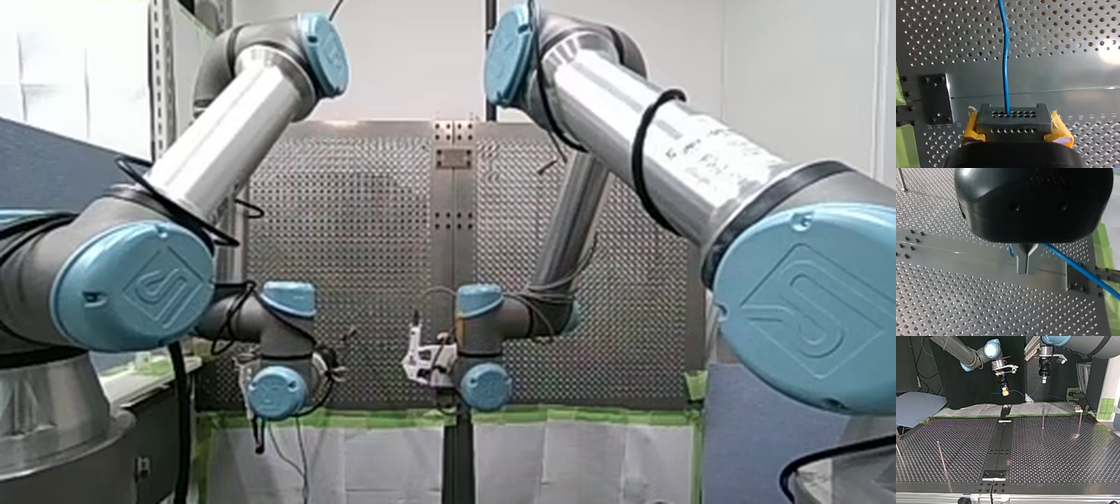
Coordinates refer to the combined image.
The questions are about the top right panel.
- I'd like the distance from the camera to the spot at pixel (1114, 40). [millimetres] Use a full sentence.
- Measured from the camera, the spot at pixel (1114, 40) is 376 mm away.
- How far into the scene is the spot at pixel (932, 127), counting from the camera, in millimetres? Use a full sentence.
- In camera coordinates, the spot at pixel (932, 127) has a depth of 426 mm.
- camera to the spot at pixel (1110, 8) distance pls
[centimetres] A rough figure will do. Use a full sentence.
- Looking through the camera, the spot at pixel (1110, 8) is about 37 cm away.
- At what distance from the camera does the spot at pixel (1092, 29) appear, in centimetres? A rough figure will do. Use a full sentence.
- The spot at pixel (1092, 29) appears at a camera distance of 37 cm.
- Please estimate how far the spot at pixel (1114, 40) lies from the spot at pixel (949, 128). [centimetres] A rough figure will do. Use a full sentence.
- As the crow flies, the spot at pixel (1114, 40) to the spot at pixel (949, 128) is 35 cm.
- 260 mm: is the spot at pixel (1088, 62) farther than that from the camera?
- yes
